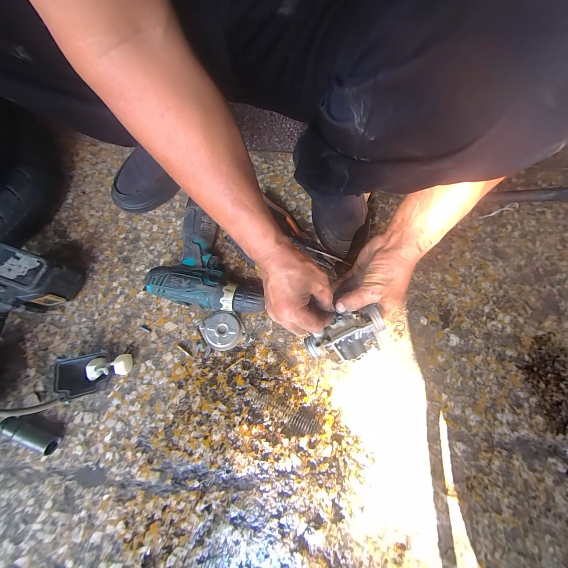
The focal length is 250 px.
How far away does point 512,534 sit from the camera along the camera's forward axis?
32.6cm

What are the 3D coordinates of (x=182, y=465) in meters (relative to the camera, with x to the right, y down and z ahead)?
(-0.140, 0.252, 0.344)

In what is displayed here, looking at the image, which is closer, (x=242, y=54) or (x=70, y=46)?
(x=70, y=46)

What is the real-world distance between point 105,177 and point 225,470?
0.55 m

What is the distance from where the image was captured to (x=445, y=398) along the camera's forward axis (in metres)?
0.38

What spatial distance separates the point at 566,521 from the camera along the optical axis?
330 mm

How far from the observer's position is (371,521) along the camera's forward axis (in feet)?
1.08

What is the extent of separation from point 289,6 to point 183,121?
0.12 m

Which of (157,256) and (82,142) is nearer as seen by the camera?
(157,256)

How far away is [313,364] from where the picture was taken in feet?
1.28

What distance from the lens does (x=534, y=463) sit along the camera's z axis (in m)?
0.35

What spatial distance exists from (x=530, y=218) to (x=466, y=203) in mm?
361

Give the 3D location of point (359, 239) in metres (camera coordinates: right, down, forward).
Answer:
(0.127, -0.076, 0.418)

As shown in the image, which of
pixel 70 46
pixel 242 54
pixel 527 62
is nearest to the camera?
pixel 527 62

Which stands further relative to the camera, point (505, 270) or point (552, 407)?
point (505, 270)

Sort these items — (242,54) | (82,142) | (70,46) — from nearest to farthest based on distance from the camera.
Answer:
(70,46)
(242,54)
(82,142)

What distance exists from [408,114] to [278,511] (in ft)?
1.47

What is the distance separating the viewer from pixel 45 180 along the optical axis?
42.3 cm

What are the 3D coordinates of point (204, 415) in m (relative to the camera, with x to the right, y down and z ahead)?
(-0.117, 0.192, 0.364)

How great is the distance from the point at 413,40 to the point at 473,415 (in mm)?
458

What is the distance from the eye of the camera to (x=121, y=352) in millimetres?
386

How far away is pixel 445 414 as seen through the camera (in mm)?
371

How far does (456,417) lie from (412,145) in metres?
0.40
